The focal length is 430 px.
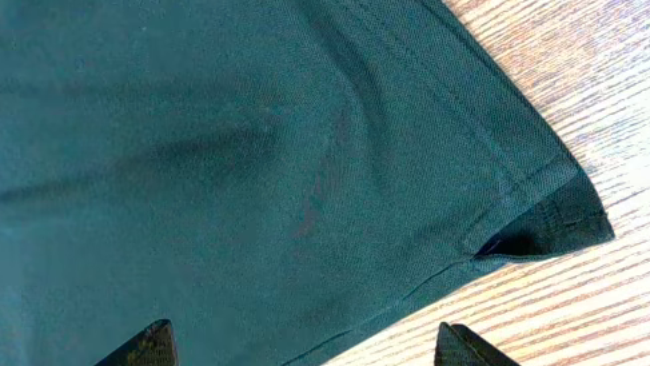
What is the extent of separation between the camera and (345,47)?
0.546 ft

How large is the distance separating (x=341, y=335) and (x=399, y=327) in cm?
2.9

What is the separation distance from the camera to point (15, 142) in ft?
0.724

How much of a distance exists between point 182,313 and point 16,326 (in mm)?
127

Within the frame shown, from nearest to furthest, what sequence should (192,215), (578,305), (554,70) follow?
(554,70) < (578,305) < (192,215)

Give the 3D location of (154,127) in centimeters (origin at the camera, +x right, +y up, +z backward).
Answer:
(-7.9, 2.6, -19.8)

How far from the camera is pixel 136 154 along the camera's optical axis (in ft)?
0.672

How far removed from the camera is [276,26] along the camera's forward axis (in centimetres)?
17.0

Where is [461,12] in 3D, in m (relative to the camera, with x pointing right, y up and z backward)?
(0.048, 0.060, -0.154)

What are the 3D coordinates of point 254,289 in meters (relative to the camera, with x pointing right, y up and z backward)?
(-0.035, -0.052, -0.213)

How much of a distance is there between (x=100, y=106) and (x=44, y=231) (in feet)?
0.288

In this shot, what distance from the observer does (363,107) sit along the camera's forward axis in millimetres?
172

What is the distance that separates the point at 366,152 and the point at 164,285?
0.131 meters

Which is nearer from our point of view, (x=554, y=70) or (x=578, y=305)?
(x=554, y=70)

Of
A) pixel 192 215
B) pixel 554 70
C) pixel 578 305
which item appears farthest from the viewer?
pixel 192 215

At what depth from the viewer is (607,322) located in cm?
17.7

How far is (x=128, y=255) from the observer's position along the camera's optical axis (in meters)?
0.226

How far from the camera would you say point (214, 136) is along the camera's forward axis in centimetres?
19.2

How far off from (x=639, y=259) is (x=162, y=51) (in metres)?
0.210

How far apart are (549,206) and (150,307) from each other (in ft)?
0.664

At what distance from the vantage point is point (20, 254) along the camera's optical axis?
0.808 feet

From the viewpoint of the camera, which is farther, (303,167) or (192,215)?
(192,215)
